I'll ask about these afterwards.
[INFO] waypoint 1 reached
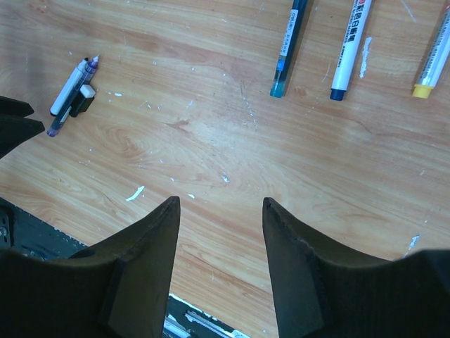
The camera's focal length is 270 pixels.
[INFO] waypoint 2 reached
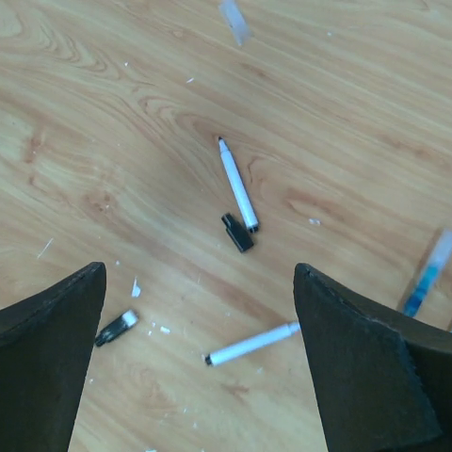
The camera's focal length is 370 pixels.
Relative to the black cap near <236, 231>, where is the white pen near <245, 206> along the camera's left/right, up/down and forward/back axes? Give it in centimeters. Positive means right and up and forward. [1, 2, 0]
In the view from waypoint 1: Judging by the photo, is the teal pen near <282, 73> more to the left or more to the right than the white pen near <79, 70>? right
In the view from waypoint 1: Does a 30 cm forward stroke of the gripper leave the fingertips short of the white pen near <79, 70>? no
